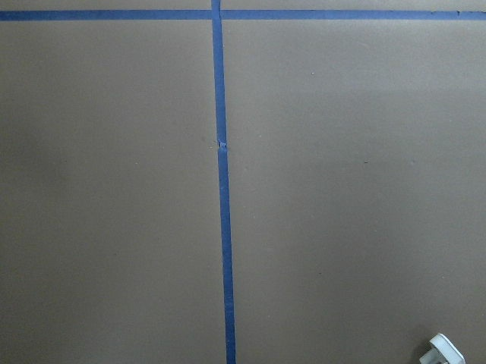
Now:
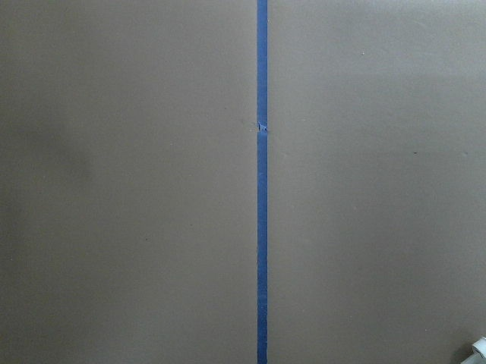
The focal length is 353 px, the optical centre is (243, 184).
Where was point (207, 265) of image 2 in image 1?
[175, 276]
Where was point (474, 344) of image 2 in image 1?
[431, 340]
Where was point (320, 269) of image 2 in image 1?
[283, 275]
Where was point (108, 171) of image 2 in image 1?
[77, 191]
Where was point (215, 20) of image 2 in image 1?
[174, 47]
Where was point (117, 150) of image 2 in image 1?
[85, 171]
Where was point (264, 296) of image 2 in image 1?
[231, 304]
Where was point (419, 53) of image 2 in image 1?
[364, 71]
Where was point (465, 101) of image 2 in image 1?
[409, 113]
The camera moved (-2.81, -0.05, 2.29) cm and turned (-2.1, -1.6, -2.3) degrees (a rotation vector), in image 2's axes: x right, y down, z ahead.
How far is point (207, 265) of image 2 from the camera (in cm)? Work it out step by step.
Match in image 1: (175, 276)
Lens distortion: small
With the camera's turn undone = (175, 276) rotated by (2.1, 1.6, 2.3) degrees = (182, 259)
Disparity in x = 182 − 207 = -25 px
Pixels from centre = 182 − 243 = -61 px
Depth = (focal length × move right − pixels from centre × move ahead) ÷ disparity = (353 × (-2.81) − (-61) × 2.29) ÷ (-25) = (-991.93 − (-139.69)) ÷ (-25) = -852.24 ÷ (-25) = 34.1 cm
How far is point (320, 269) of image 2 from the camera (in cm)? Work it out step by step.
Match in image 1: (283, 275)
Lens distortion: small
With the camera's turn undone = (283, 275) rotated by (2.1, 1.6, 2.3) degrees = (289, 263)
Disparity in x = 289 − 320 = -31 px
Pixels from centre = 289 − 243 = 46 px
Depth = (focal length × move right − pixels from centre × move ahead) ÷ disparity = (353 × (-2.81) − 46 × 2.29) ÷ (-31) = (-991.93 − 105.34) ÷ (-31) = -1097.27 ÷ (-31) = 35.4 cm
